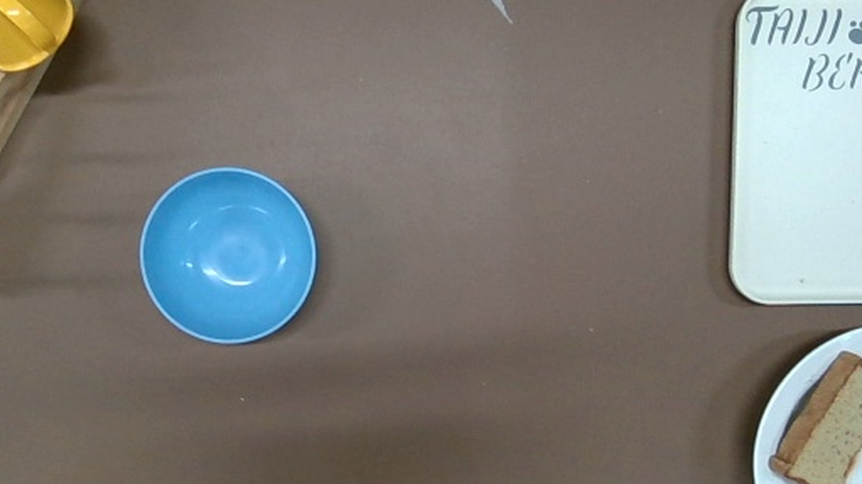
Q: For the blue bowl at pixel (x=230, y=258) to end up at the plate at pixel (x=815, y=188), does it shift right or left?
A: Right.
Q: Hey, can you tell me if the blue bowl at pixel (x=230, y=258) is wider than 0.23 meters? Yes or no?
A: No.
